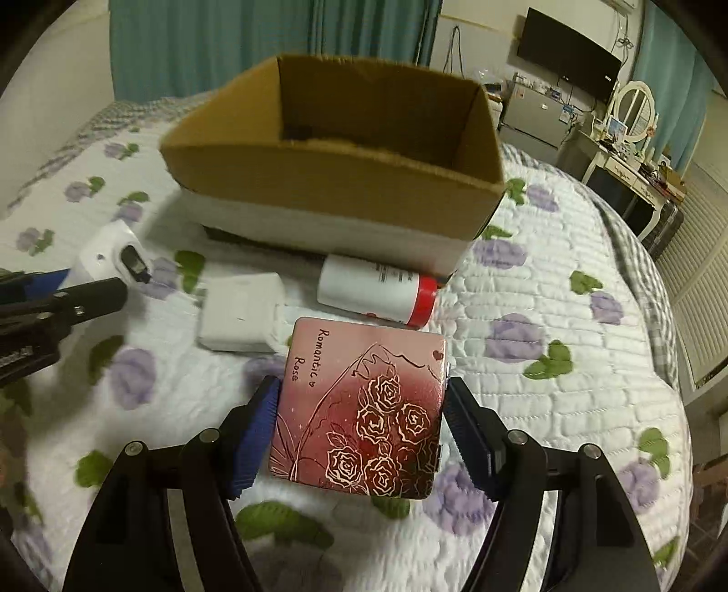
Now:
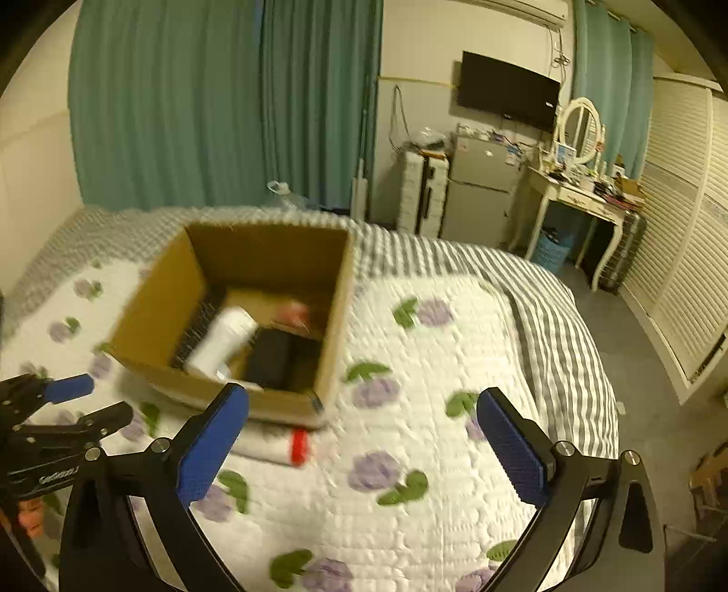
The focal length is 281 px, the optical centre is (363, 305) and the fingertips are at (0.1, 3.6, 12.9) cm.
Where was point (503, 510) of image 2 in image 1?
[642, 394]
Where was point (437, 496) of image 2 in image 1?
[585, 372]
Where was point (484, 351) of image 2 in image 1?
[589, 245]
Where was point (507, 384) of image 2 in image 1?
[612, 279]
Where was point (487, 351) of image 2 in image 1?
[592, 246]
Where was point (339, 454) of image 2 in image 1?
[469, 316]
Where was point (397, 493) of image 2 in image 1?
[544, 367]
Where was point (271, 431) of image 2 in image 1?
[390, 271]
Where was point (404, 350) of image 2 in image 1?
[519, 223]
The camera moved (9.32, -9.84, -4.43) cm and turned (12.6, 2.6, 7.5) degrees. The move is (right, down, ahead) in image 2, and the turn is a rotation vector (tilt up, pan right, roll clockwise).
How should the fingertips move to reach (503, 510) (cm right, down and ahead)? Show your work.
Match in image 1: (642, 394)
Lens distortion: too large to triangulate
Estimated depth ≈ 15.4 cm
Right of the camera ≈ 10.9 cm
Down from the camera ≈ 15.9 cm
Offset = (right, down, depth) − fingertips = (10.9, 15.9, 15.4) − (0.1, 3.6, 12.9) = (10.8, 12.3, 2.5) cm
Between the fingers? no
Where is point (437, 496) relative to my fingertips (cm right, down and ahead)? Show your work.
Match in image 1: (585, 372)
Lens distortion: too large to triangulate
Estimated depth ≈ 18.7 cm
Right of the camera ≈ 6.2 cm
Down from the camera ≈ 15.7 cm
Offset = (right, down, depth) − fingertips = (6.2, 15.7, 18.7) − (0.1, 3.6, 12.9) = (6.1, 12.1, 5.8) cm
Between the fingers? no
